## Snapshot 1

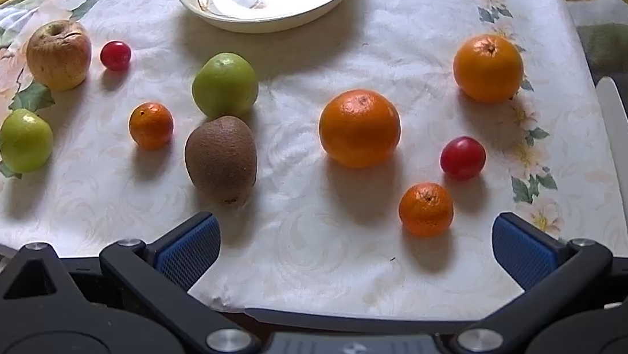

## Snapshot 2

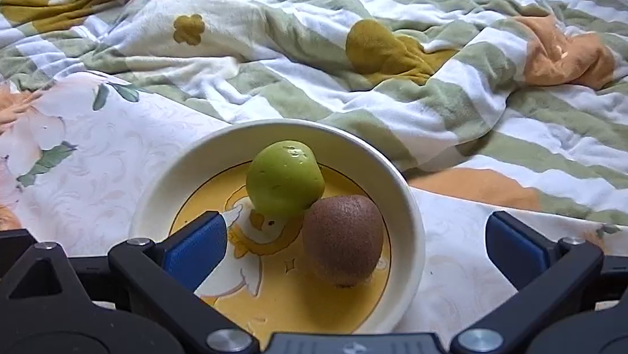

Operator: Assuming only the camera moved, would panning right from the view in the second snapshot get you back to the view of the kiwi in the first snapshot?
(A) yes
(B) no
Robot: A
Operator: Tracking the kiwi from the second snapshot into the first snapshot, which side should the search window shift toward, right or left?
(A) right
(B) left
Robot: B
